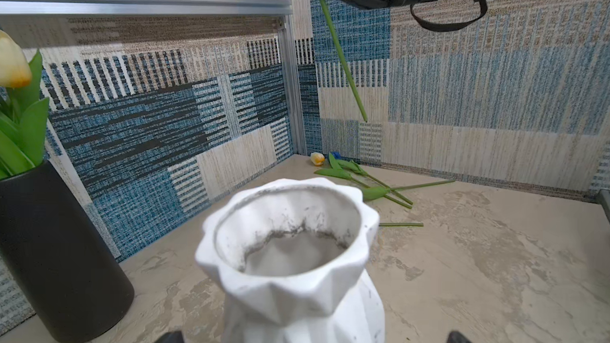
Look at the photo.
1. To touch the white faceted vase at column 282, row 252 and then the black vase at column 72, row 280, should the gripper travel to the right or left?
left
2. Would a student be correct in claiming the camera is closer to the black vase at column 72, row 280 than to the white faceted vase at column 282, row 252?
no
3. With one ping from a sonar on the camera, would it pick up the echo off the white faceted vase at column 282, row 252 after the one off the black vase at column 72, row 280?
no
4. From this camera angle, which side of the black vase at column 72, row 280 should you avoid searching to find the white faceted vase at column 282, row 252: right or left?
left
